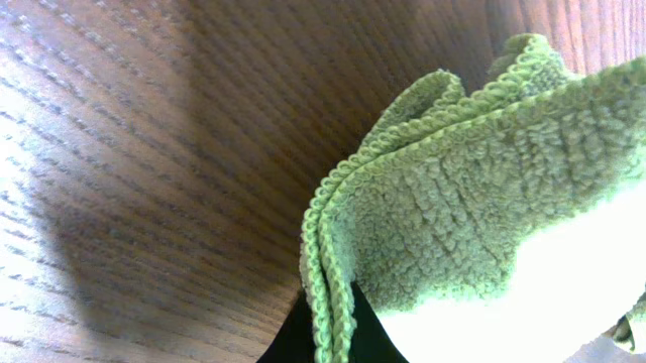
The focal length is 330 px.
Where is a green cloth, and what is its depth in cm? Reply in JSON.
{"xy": [476, 167], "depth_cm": 7.5}
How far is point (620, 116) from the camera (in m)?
0.064
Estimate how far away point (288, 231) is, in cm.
9.7
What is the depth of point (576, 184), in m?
0.074
